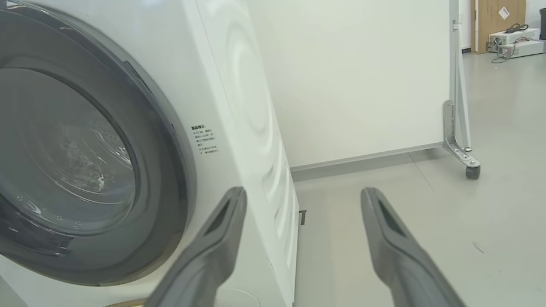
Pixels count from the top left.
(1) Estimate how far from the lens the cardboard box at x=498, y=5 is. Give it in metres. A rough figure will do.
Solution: 2.84
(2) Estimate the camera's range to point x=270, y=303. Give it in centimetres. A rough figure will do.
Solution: 55
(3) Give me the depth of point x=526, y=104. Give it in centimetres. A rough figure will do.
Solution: 137
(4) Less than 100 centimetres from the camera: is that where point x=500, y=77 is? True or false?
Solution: False
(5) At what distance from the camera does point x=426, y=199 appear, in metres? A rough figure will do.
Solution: 0.87
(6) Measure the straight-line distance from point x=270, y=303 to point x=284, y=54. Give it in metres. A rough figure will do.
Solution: 0.76
